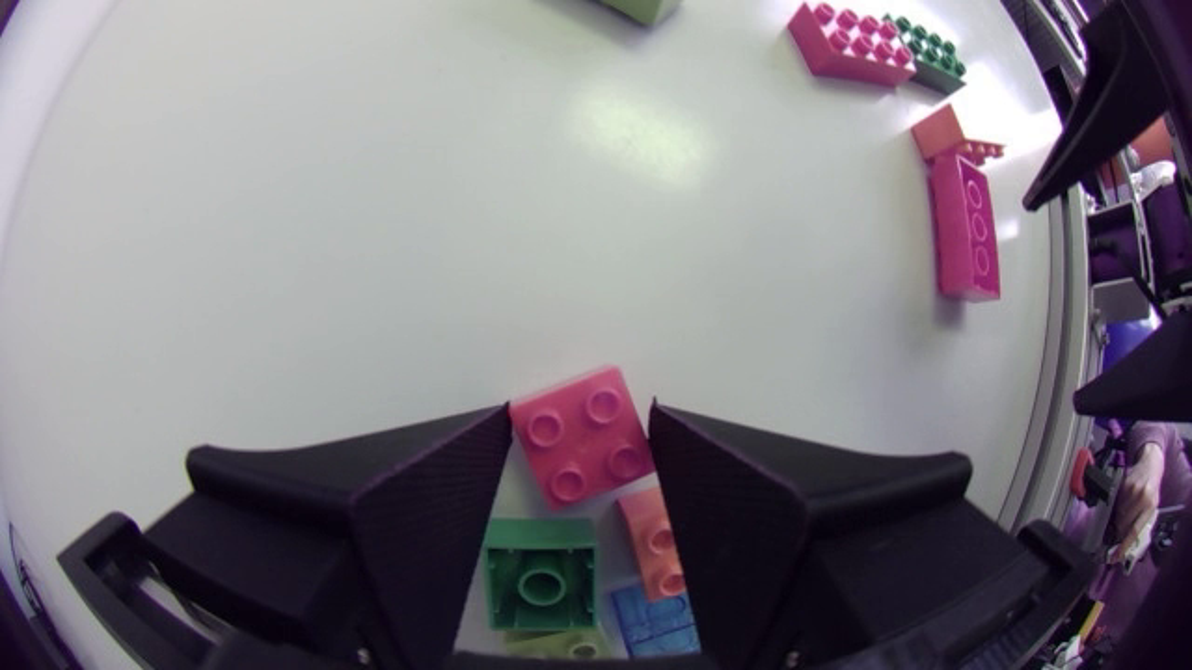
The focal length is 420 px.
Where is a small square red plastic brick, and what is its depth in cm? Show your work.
Pixel: (578, 425)
Edges: (528, 458), (635, 417)
Apparent span = sqrt((635 - 528)**2 + (458 - 417)**2) = 115 px
Real span ~ 3.0 cm
Distance from the camera = focal length * real span / apparent span = 420 * 3.0 / 115 = 11.0 cm
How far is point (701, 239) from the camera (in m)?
0.133
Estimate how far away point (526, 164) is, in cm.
13.2
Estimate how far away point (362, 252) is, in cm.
12.5
